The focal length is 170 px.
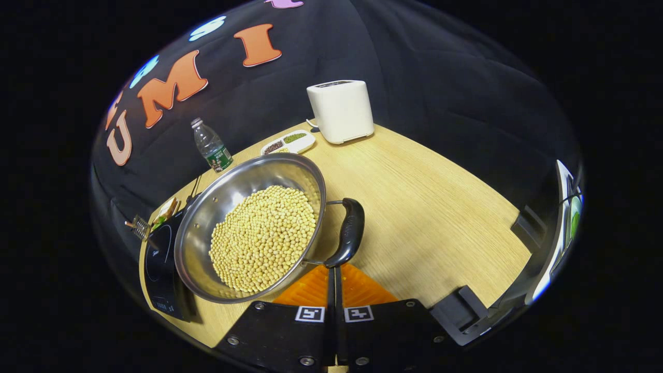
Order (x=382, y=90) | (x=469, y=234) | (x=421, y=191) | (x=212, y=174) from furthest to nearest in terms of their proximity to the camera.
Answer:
(x=382, y=90) > (x=212, y=174) > (x=421, y=191) > (x=469, y=234)

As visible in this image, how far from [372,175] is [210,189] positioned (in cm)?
30.1

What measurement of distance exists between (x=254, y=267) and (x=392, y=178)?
249 mm

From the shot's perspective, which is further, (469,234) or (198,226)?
(198,226)

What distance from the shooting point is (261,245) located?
0.662 ft

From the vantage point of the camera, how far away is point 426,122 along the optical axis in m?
0.57

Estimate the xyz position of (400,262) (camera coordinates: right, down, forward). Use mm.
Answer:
(73, 88, 153)

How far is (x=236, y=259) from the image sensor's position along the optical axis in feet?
0.63

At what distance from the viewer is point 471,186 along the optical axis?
0.19 m

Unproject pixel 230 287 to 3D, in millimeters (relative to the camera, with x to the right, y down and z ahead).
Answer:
(-137, 148, 154)

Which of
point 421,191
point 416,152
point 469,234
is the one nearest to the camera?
point 469,234

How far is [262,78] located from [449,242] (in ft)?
2.57

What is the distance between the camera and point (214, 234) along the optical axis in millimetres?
233

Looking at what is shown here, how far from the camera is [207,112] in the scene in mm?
451

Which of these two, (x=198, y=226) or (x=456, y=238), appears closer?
(x=456, y=238)

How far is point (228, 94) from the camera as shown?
1.480ft

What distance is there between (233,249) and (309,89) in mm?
409

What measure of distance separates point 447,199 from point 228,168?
45.5cm

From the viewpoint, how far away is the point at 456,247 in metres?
0.14

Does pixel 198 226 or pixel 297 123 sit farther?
pixel 297 123

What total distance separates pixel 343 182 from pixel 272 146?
313mm

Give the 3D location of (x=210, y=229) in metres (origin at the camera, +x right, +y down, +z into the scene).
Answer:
(-0.225, 0.081, 0.239)

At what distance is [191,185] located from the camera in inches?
19.70
